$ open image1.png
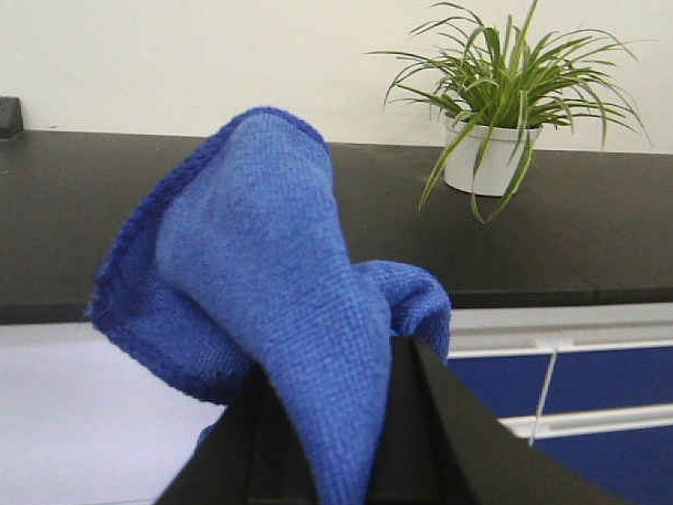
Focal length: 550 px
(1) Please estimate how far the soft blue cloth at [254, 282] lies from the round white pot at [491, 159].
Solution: About 93.6 cm.
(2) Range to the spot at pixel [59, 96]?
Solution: About 117.5 cm.
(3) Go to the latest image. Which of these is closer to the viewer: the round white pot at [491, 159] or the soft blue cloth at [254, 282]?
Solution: The soft blue cloth.
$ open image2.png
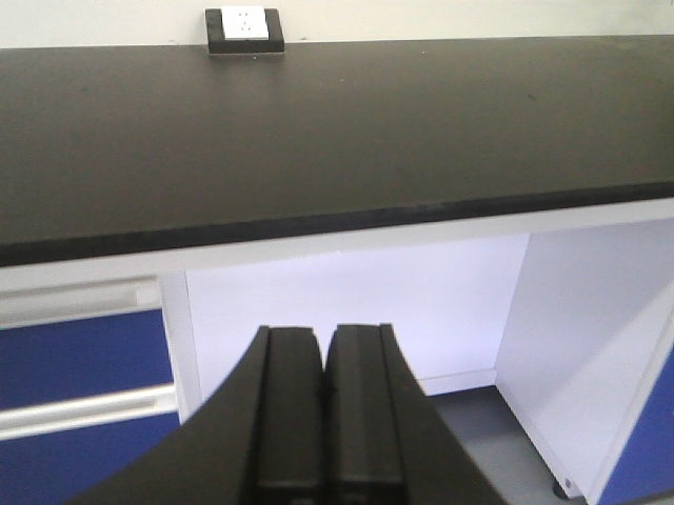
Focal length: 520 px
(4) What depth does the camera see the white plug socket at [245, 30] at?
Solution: About 102.5 cm.
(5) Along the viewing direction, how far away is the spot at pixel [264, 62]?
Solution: About 97.3 cm.
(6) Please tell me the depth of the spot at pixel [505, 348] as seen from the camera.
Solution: About 120.6 cm.
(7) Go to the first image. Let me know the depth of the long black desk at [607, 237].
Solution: About 89.6 cm.
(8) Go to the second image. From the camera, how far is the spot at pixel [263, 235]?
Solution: About 48.7 cm.
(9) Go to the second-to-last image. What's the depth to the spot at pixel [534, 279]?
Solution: About 73.4 cm.
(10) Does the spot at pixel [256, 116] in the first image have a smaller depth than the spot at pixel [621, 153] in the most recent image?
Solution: Yes.
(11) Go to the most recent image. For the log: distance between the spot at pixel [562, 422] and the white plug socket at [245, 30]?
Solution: About 99.0 cm.
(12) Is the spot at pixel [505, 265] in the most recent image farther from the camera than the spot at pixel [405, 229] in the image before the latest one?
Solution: Yes.
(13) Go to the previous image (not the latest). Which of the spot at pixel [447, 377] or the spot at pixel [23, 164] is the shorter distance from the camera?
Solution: The spot at pixel [447, 377].
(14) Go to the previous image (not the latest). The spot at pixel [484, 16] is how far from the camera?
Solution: About 125.8 cm.
